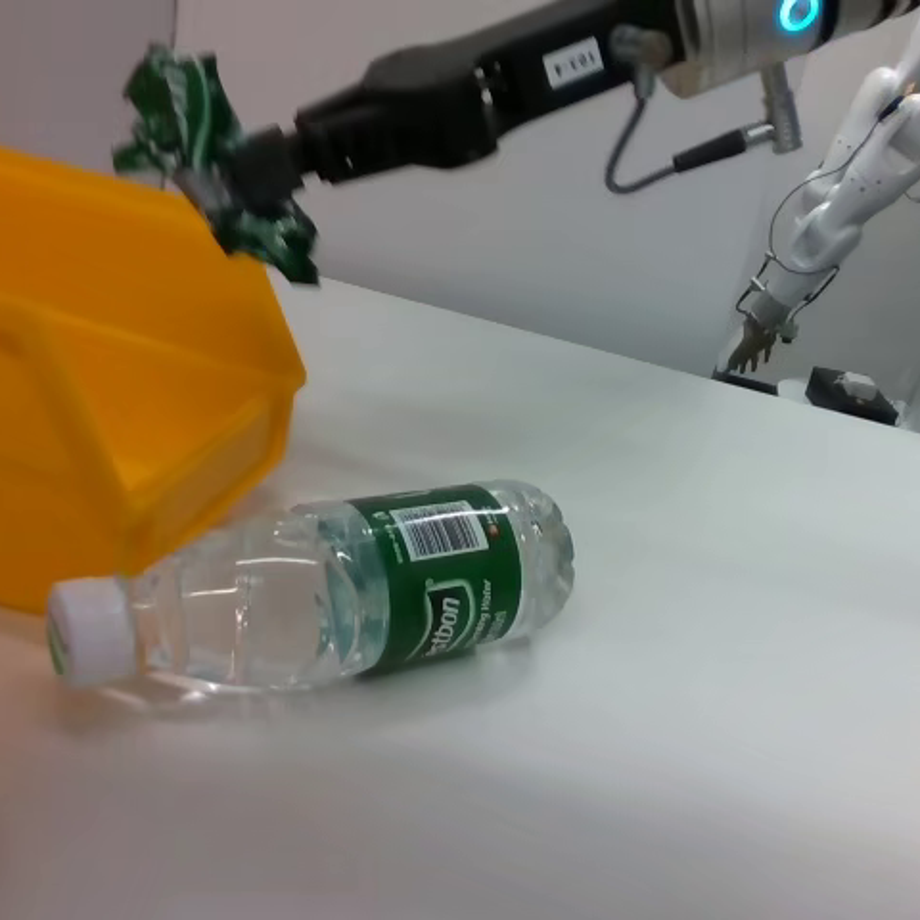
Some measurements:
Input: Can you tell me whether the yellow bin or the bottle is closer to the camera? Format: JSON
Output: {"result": "bottle"}
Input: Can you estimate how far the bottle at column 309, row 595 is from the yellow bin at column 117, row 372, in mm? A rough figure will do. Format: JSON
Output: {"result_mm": 172}
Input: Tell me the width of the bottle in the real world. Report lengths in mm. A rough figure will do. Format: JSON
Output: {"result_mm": 57}
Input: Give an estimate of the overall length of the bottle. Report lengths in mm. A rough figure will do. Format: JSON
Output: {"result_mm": 180}
